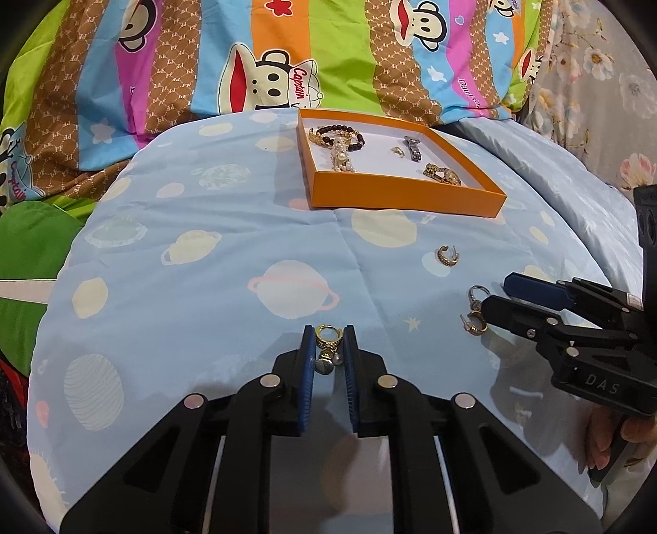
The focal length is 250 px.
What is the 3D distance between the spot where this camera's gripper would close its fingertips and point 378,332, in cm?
2.9

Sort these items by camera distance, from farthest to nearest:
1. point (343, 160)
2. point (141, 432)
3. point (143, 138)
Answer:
point (143, 138) → point (343, 160) → point (141, 432)

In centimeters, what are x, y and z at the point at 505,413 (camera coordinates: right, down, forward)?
(10.6, 8.7, 10.3)

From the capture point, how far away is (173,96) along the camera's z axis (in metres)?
0.342

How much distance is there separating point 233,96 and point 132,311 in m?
0.451

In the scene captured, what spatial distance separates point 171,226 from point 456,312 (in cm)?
21.5

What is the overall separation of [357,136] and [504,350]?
30.3 cm

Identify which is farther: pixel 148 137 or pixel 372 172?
pixel 148 137

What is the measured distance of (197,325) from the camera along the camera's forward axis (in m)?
0.123

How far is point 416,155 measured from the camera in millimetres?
297

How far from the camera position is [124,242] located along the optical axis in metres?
0.152

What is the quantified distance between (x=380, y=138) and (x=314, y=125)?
9.8 centimetres

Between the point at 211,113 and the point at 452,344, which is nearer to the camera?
the point at 452,344

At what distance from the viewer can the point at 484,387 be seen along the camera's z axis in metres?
0.115

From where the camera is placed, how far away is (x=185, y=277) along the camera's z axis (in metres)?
0.141

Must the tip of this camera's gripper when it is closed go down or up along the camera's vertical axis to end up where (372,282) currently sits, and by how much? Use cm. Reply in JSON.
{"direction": "up", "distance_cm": 2.5}

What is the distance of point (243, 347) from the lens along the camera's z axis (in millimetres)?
120

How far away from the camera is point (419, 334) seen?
136mm

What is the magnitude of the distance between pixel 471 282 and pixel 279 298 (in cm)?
13.8

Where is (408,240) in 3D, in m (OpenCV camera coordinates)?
(0.062, -0.020, 0.188)

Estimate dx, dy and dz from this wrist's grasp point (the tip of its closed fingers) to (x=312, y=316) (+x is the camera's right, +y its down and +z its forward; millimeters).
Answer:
(-9, -8, 7)

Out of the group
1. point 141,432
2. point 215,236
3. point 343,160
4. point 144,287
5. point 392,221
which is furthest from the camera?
point 343,160

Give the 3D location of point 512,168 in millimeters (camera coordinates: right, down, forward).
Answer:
(383, -205, 391)

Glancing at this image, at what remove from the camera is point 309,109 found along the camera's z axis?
305 mm

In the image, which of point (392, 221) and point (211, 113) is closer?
point (392, 221)

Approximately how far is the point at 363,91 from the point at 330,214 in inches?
17.75

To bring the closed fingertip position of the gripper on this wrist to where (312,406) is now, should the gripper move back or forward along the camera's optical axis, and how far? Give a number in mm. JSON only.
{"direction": "back", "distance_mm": 26}
